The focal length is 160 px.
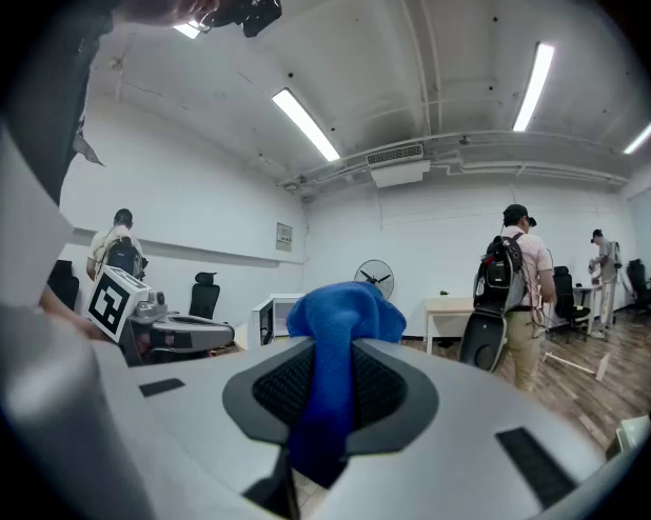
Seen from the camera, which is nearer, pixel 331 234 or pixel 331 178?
pixel 331 178

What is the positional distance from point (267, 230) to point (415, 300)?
2.971m

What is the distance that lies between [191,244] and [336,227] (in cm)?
265.1

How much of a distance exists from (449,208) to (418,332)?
225.3 centimetres

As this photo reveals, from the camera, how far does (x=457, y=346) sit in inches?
72.19

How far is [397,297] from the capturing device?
2627 mm

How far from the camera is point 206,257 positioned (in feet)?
6.674

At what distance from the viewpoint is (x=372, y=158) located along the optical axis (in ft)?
7.226

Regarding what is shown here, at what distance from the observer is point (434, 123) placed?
167.6cm

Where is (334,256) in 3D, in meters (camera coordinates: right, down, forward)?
(0.190, -0.078, 3.359)

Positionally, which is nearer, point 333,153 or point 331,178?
point 333,153

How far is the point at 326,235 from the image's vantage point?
3.525 metres

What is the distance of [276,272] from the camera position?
314.5 centimetres

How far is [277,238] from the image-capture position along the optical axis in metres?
3.106

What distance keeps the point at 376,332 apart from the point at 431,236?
9.805ft

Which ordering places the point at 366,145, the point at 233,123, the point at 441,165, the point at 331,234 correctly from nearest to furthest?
1. the point at 233,123
2. the point at 441,165
3. the point at 366,145
4. the point at 331,234

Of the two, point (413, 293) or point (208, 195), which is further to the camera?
point (413, 293)

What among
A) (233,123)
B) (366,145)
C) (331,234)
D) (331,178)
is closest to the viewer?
(233,123)

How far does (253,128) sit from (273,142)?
1.312 feet

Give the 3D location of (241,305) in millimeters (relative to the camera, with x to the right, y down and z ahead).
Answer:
(-1413, 770, 2470)

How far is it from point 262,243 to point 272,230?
0.359 meters

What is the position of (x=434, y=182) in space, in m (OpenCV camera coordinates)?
(2.048, -1.473, 2.448)

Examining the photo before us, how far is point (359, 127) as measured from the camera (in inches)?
82.48
